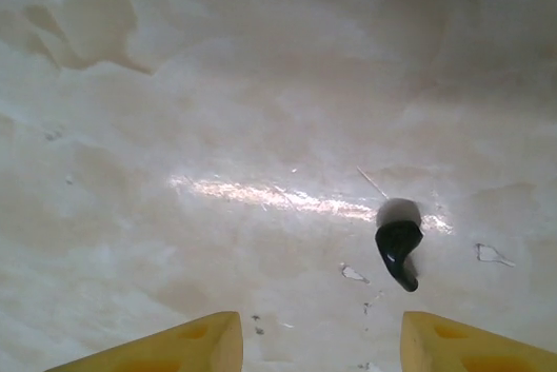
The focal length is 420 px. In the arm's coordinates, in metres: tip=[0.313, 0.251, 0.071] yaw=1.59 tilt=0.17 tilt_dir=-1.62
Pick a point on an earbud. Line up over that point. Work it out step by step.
Earbud: at (398, 243)
Going straight down, the gripper lands at: (350, 198)
Offset right in the image ≈ 0.018 m
Offset up in the image ≈ -0.010 m
Image right, in the arm's axes = (cos(yaw), sin(yaw)) = (cos(1.59), sin(1.59)) = (-0.019, 1.000)
Image up, in the arm's axes = (-sin(yaw), cos(yaw)) = (-1.000, -0.019)
Move = offset right · image right + offset up · image up = 0.018 · (-0.019, 1.000) + (-0.010) · (-1.000, -0.019) = (0.010, 0.018) m
Target = tip + move = (0.313, 0.251) + (0.010, 0.018) = (0.323, 0.269) m
Length of the move = √(0.010² + 0.018²) = 0.021 m
Lined up before the move (within 0.02 m)? 0.021 ≥ 0.02, so no
